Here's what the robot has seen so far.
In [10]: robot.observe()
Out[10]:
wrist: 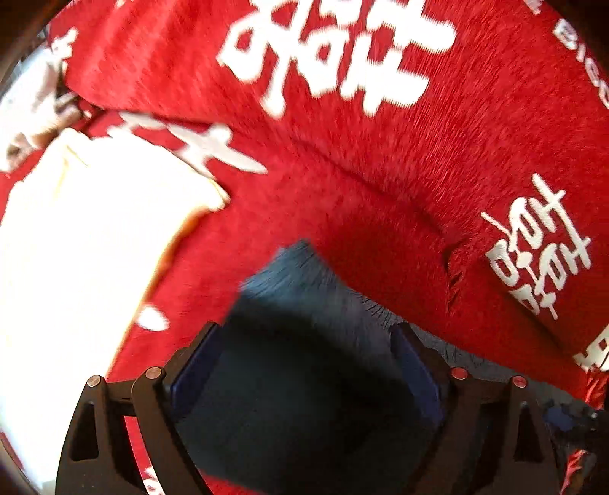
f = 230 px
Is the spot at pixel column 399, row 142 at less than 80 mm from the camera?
Nope.

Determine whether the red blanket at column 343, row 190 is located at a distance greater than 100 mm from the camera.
Yep.

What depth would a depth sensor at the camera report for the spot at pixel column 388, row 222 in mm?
252 mm.

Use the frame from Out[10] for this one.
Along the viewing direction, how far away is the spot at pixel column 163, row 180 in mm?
194 mm.

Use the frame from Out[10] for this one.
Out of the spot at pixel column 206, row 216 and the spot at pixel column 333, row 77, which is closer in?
The spot at pixel column 333, row 77.

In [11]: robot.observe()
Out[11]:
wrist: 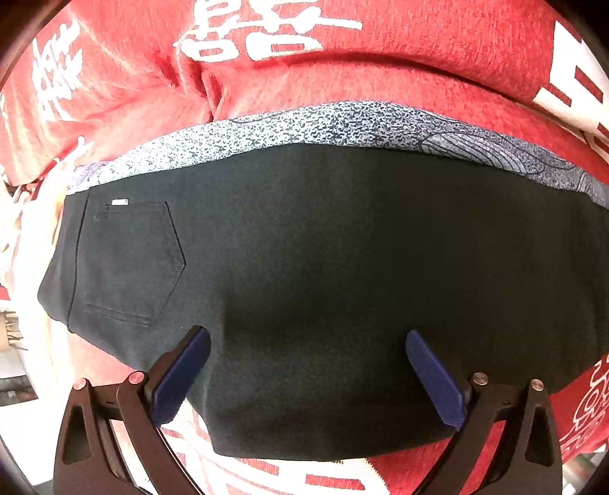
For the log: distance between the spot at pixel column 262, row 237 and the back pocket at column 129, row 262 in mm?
122 mm.

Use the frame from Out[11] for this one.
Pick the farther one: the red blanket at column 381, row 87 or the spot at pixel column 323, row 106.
The red blanket at column 381, row 87.

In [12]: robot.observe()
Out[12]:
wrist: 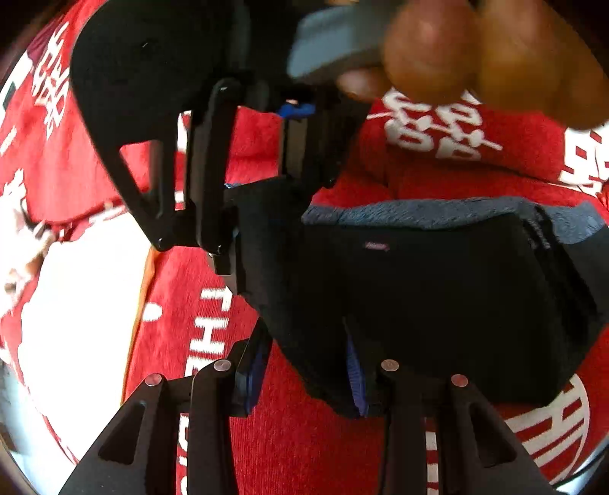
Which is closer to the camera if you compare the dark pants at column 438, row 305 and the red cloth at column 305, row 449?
The red cloth.

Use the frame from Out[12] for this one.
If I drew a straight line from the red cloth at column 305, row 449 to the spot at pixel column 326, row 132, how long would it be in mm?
196 mm.

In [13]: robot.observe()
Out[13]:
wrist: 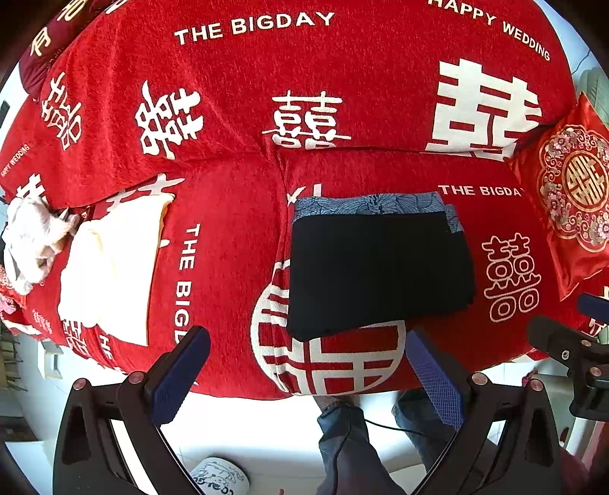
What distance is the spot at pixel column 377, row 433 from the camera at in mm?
694 mm.

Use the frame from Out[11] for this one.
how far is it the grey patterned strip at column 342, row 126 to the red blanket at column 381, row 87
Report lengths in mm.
91 mm.

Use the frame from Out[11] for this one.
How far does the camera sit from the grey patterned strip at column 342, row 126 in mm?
120 mm.

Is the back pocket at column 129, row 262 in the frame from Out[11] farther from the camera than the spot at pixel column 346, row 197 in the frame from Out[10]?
Nope.

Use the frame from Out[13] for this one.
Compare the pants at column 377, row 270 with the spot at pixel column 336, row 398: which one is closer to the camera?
The pants at column 377, row 270.

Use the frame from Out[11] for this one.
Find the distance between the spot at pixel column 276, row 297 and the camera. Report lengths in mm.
123 mm.

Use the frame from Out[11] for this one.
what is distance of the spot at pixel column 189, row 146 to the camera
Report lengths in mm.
147 mm.

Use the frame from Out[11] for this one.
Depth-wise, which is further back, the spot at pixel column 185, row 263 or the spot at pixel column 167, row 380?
The spot at pixel column 185, row 263.

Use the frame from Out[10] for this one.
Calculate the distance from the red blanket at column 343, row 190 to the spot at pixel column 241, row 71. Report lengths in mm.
170 mm.

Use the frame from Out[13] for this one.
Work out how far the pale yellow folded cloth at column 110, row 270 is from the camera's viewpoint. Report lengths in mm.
439 mm.

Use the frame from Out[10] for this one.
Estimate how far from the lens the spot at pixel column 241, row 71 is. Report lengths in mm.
161 mm.

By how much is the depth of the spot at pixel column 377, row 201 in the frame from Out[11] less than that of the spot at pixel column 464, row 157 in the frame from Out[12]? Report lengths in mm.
120 mm.

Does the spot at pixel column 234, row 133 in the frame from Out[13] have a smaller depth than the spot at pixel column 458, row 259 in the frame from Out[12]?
Nope.

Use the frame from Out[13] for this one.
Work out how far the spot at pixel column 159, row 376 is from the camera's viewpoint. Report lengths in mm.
70 mm.

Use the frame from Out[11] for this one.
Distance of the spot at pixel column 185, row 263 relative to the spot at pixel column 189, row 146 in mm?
89 mm.

